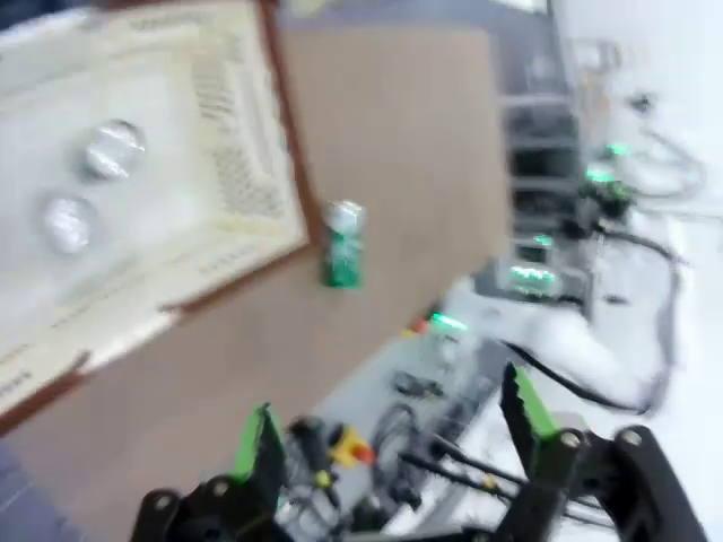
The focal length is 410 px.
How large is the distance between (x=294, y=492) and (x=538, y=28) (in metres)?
4.08

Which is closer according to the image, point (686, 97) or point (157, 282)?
point (157, 282)

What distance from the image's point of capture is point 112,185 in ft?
1.27

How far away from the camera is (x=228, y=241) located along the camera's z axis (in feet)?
1.33

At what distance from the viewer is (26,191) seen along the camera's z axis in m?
0.31

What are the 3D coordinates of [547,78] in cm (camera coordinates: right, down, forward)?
(169.9, -204.0, 329.7)

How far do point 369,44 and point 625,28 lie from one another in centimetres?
376.0

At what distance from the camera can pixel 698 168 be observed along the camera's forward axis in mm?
2732

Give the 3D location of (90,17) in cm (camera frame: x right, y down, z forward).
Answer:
(-19.2, -18.9, 18.6)

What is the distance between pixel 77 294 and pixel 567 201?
9.968 ft

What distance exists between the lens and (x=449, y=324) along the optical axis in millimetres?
1126

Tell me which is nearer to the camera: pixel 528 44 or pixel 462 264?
pixel 462 264

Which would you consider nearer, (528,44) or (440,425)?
(440,425)

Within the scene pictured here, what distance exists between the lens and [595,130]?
2.27 metres

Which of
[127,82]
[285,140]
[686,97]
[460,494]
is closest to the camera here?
[285,140]

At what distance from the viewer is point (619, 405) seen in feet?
2.63

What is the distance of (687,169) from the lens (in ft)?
9.23

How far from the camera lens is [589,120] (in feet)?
7.00

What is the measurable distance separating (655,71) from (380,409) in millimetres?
3862

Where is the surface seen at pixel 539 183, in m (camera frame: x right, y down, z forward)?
(1.185, -0.754, 2.625)

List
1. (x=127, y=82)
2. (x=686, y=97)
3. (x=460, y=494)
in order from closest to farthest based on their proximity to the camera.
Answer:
1. (x=127, y=82)
2. (x=460, y=494)
3. (x=686, y=97)

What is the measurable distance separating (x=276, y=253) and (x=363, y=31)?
49.0 cm

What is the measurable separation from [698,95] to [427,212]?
3.65m
